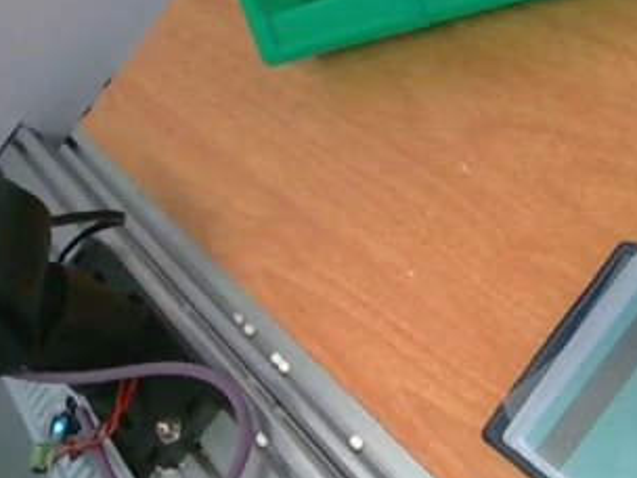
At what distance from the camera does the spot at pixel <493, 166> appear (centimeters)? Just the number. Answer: 40.7
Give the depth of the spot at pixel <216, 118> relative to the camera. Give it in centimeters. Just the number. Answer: 57.5
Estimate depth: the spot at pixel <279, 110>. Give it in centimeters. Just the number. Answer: 53.5
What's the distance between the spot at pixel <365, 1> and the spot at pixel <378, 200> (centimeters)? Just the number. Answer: 10.9
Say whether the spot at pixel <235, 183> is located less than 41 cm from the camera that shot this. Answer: no
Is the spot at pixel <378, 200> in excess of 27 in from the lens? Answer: no
